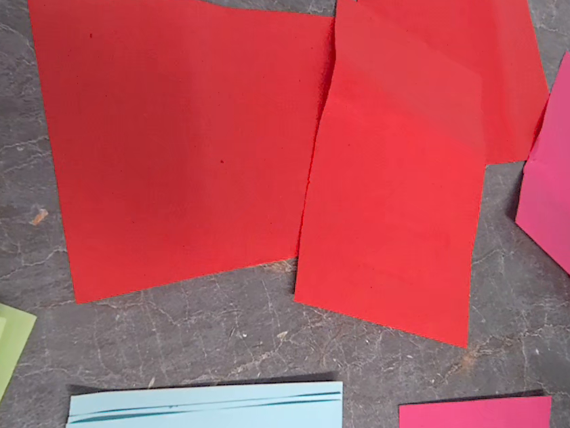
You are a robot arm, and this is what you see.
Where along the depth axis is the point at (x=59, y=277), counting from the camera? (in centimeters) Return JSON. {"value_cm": 21.0}
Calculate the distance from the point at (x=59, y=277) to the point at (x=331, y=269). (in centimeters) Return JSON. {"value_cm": 15.4}
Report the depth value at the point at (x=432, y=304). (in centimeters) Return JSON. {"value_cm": 32.0}
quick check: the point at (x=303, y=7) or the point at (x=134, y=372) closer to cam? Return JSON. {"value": "point at (x=134, y=372)"}
